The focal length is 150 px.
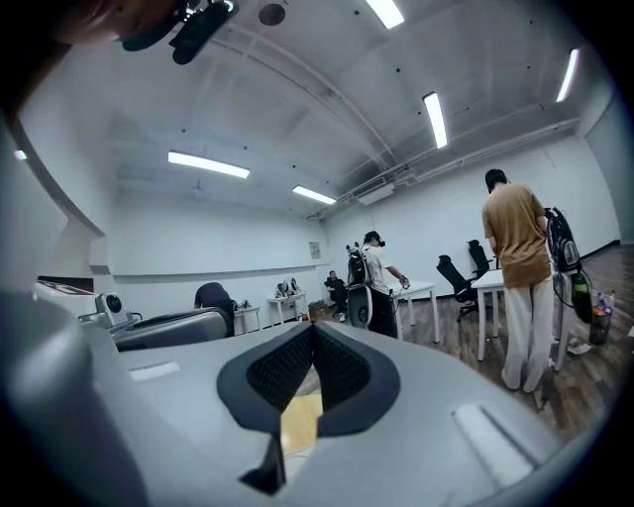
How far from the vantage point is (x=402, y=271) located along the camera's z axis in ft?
9.891

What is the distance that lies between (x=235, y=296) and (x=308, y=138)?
10.390 feet

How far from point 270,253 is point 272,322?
156.2 cm

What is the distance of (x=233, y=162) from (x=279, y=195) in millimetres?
1359

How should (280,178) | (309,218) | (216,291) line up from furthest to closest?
(309,218), (280,178), (216,291)

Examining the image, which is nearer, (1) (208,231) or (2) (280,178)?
(1) (208,231)

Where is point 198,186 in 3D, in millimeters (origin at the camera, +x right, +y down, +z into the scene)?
(-1971, -1048, 2053)

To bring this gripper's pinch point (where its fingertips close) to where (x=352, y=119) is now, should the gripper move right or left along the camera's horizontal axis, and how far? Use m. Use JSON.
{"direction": "right", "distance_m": 0.586}

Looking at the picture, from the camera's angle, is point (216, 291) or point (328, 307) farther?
point (328, 307)

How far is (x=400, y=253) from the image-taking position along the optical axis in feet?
10.046

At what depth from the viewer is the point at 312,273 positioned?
4.069 m

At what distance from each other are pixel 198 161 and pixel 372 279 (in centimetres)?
246.9

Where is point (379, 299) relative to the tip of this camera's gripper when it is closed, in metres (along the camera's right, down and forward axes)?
(0.644, 0.450, 1.249)

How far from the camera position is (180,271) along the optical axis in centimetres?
207.0

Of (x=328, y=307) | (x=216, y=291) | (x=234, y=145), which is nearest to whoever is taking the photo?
(x=216, y=291)

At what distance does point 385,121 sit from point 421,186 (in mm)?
1567

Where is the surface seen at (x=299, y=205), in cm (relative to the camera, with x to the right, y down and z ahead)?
(-41.5, -116.9, 396.7)

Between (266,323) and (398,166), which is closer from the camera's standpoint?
(398,166)

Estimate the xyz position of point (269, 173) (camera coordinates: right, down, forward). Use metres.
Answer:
(-0.882, -1.466, 2.694)

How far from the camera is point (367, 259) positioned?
4.621ft

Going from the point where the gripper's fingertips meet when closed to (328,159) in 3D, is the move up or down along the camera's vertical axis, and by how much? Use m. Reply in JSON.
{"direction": "up", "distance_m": 1.793}

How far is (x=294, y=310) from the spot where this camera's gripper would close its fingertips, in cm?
365.7

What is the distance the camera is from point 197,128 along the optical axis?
4.606 ft

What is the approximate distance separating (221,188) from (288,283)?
2.414 meters

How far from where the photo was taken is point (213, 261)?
249.6 centimetres

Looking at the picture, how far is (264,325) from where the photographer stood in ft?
9.467

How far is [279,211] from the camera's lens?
3.760m
